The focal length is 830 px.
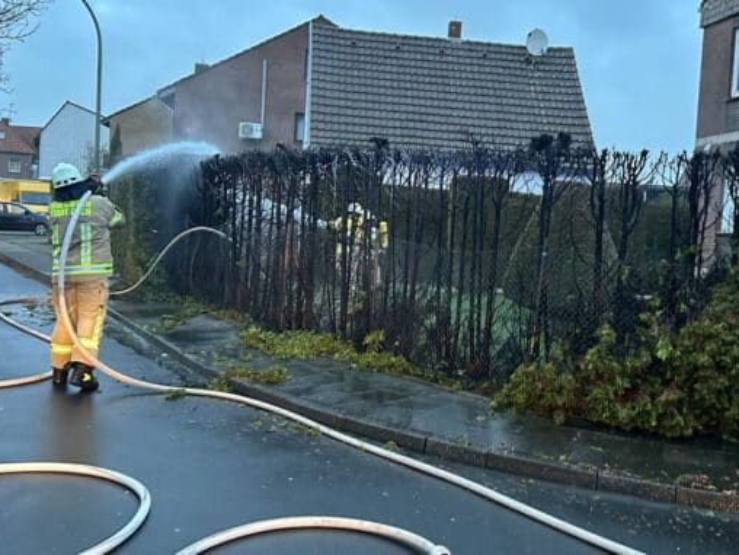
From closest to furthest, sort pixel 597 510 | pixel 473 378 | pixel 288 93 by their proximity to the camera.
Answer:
1. pixel 597 510
2. pixel 473 378
3. pixel 288 93

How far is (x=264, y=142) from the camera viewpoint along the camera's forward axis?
114 ft

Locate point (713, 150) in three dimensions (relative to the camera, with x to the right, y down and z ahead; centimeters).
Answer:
(298, -110, 723)

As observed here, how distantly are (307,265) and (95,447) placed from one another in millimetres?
4432

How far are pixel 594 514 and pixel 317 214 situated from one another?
18.0 feet

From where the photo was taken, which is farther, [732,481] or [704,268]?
[704,268]

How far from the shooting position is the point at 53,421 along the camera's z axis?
6427 millimetres

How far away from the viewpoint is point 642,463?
19.4 feet

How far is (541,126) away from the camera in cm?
2176

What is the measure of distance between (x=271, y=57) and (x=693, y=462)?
32.7m

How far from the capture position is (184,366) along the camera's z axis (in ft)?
29.9

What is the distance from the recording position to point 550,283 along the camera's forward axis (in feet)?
24.6

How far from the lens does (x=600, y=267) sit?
7252 mm

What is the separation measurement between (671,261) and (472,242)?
1.88 metres

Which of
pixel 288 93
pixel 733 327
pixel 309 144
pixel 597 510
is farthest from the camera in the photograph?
pixel 288 93

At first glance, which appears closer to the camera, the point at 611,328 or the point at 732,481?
the point at 732,481

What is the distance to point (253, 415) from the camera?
6.97 metres

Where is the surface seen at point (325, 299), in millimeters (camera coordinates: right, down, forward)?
(-515, 253, 9627)

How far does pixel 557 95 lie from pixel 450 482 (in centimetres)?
1902

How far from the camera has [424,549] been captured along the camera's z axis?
429cm

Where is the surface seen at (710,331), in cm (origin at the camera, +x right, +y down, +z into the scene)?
(265, 42, 649)

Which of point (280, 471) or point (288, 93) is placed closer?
point (280, 471)

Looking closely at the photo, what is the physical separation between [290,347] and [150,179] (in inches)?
253
